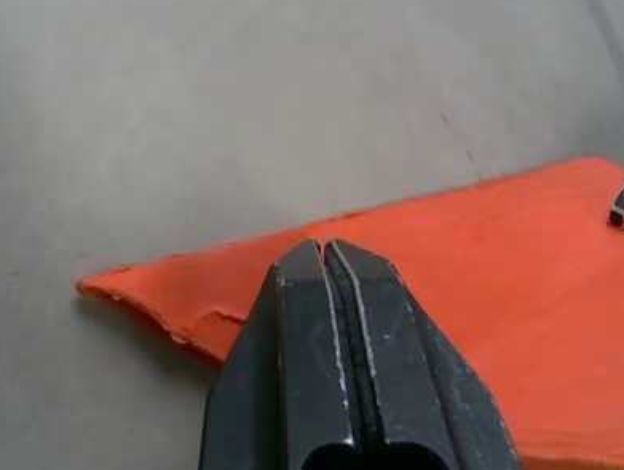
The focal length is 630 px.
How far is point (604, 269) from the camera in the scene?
0.150m

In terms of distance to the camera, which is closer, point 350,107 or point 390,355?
point 390,355

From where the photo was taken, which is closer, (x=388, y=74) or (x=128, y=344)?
(x=128, y=344)

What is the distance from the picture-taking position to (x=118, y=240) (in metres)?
0.090

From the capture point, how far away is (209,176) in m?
0.102

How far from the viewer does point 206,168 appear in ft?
0.336

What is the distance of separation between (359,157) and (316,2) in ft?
0.113

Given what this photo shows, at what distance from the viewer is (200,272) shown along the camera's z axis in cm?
9.8

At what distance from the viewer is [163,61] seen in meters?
0.103

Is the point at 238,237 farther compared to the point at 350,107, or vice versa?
the point at 350,107

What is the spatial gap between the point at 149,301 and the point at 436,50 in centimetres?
9.6

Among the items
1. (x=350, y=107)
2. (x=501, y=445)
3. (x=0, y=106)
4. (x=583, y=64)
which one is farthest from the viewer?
(x=583, y=64)

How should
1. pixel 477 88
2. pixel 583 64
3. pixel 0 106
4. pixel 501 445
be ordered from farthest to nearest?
pixel 583 64 > pixel 477 88 > pixel 0 106 > pixel 501 445

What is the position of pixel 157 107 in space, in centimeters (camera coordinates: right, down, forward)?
(-2.5, -2.1, 10.0)

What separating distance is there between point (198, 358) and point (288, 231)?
0.029m

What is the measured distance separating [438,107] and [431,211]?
1.06 inches

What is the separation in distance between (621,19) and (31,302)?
214mm

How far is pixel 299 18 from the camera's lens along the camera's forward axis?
0.126m

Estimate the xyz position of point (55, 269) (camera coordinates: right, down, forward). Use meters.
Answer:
(-0.035, 0.005, 0.083)

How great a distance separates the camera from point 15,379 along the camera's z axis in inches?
3.11

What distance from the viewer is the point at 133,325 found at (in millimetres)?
91

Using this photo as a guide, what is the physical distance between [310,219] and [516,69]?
0.284ft

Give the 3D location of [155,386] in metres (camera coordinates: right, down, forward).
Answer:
(-0.023, 0.022, 0.090)
